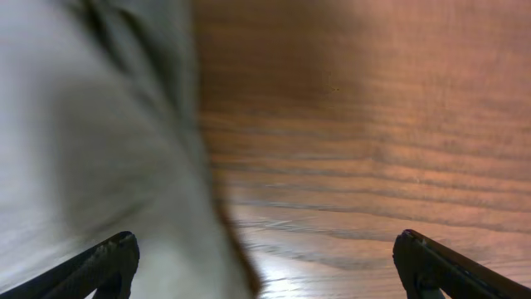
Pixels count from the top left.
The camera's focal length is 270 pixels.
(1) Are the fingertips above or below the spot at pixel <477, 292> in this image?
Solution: above
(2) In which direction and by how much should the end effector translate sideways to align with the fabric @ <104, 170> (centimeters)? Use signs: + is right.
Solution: -8.4
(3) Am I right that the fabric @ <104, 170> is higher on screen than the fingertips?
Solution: yes
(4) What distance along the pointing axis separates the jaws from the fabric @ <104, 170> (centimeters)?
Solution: 4.8
